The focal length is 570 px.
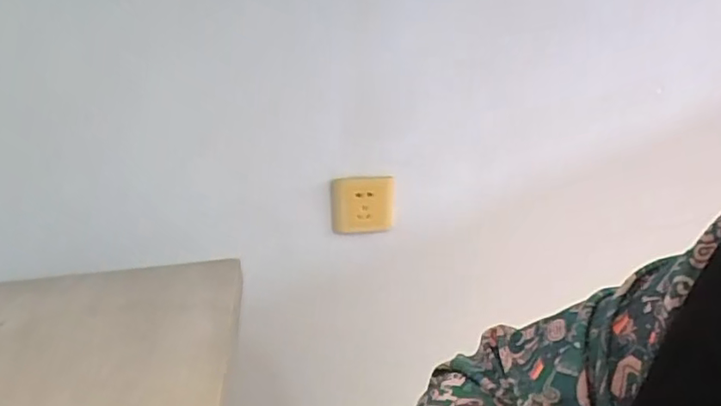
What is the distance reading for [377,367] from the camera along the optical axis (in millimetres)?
999

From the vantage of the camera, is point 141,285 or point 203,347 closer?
point 203,347

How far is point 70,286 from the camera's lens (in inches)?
19.92

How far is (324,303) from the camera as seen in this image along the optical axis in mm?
925

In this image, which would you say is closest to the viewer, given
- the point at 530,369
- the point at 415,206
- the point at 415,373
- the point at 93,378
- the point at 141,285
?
the point at 530,369

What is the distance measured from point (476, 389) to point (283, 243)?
1.874 ft

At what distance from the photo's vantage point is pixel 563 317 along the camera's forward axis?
31.0 cm

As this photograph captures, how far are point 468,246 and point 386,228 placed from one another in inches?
6.60

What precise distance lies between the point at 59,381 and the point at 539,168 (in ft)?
2.231

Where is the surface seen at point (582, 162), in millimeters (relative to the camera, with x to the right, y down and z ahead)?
(335, -61, 860)

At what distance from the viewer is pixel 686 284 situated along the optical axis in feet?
0.765

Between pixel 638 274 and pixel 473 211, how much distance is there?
0.614 m

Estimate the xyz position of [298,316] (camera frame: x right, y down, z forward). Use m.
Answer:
(-0.100, 0.185, 0.928)

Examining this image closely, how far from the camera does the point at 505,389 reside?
297 mm

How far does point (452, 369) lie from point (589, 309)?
0.086 meters

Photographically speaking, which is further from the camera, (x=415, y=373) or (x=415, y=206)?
(x=415, y=373)

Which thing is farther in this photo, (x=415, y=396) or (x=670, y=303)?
(x=415, y=396)

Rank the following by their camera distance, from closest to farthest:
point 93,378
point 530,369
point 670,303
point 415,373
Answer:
point 670,303 → point 530,369 → point 93,378 → point 415,373

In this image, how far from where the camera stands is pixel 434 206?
86.6 cm

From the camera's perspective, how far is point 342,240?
858 millimetres

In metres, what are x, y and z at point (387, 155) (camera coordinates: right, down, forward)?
(0.036, -0.063, 0.758)

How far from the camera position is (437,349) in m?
1.019

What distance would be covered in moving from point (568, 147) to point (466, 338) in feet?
1.283
